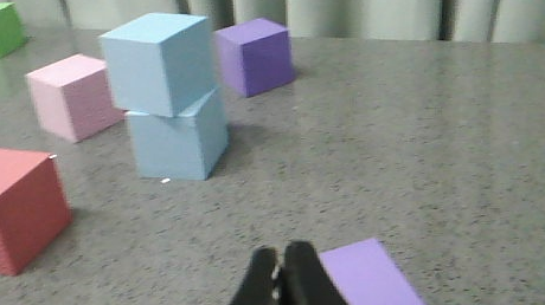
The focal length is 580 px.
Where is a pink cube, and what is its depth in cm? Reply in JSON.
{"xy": [70, 91], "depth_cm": 54.2}
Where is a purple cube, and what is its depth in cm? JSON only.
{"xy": [254, 49], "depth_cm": 59.6}
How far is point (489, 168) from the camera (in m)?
0.458
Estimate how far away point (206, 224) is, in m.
0.428
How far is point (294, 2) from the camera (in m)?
0.757
